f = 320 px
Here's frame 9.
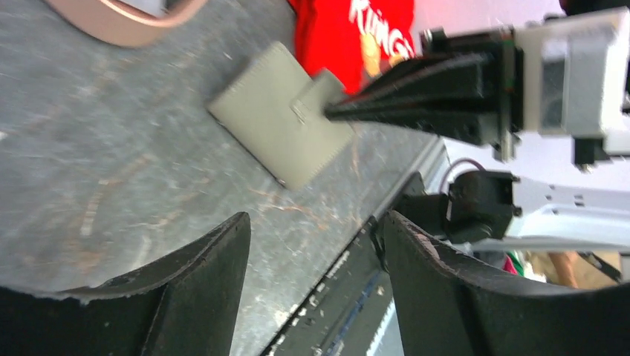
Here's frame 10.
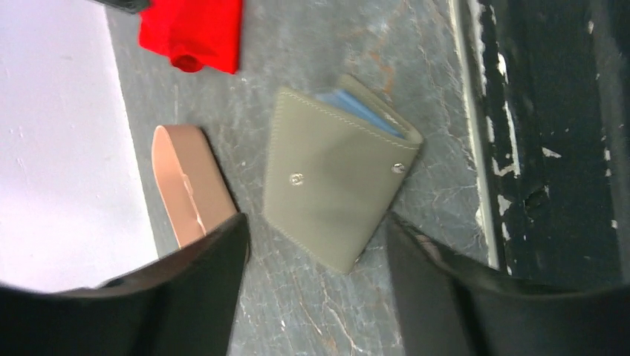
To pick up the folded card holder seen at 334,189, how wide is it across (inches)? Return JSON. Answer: {"estimate_in": 3}
